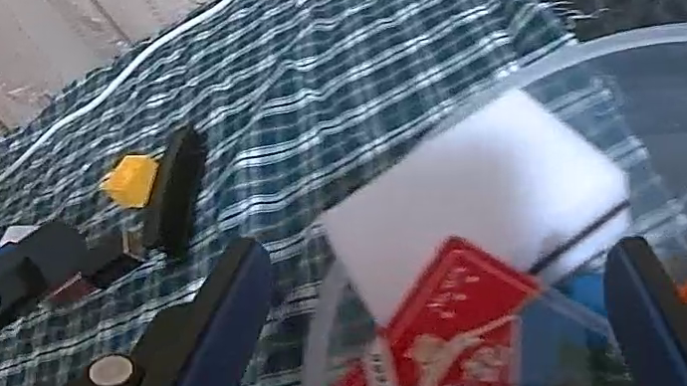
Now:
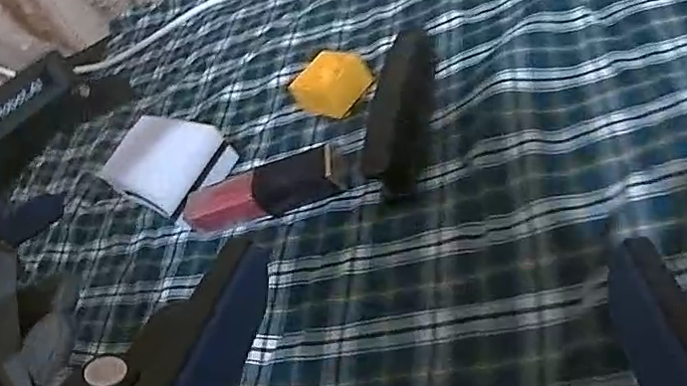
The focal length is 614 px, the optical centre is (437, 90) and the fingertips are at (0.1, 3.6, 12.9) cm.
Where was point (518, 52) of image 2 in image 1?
[253, 135]
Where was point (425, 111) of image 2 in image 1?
[194, 192]
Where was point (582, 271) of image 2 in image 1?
[281, 296]
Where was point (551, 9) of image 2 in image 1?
[283, 94]
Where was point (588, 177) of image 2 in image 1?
[292, 225]
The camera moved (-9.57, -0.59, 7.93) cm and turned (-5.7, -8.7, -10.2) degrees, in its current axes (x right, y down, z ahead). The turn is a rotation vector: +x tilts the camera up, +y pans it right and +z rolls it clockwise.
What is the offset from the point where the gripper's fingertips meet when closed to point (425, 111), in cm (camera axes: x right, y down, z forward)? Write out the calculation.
Match in image 1: (194, 192)
Lens distortion: too large to triangulate
Depth by eye ≈ 30.3 cm
Right of the camera = (x - centre x) × depth / focal length = (425 - 437) × 30.3 / 614 = -0.6 cm
Down from the camera = (y - centre y) × depth / focal length = (111 - 90) × 30.3 / 614 = 1.0 cm
From the fingertips = (right, down, depth) - fingertips = (-0.6, 1.0, 30.3) - (0.1, 3.6, 12.9) = (-0.7, -2.6, 17.4) cm
Between the fingers? no
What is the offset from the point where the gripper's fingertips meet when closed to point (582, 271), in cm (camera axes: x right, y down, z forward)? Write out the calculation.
Match in image 1: (281, 296)
Lens distortion: too large to triangulate
Depth by eye ≈ 20.6 cm
Right of the camera ≈ 5.1 cm
Down from the camera ≈ 6.4 cm
From the fingertips = (right, down, depth) - fingertips = (5.1, 6.4, 20.6) - (0.1, 3.6, 12.9) = (5.0, 2.8, 7.7) cm
Between the fingers? no
